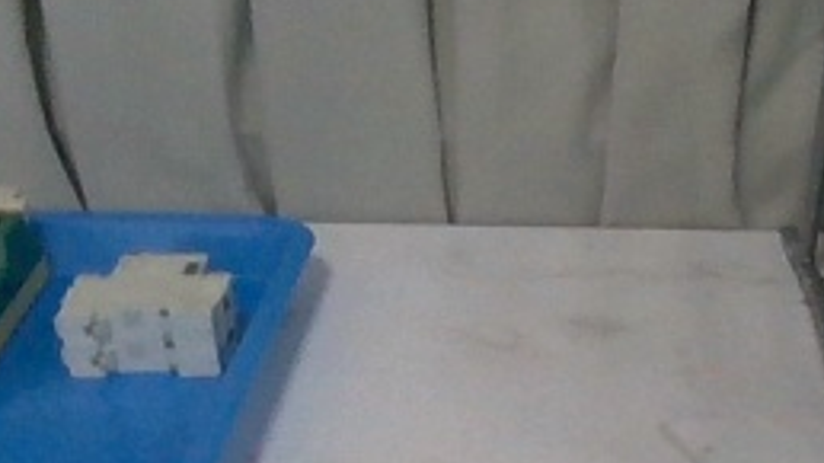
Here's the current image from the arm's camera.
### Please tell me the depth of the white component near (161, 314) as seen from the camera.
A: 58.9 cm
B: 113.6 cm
A: 58.9 cm

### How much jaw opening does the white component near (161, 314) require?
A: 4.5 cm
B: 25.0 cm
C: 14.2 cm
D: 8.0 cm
D: 8.0 cm

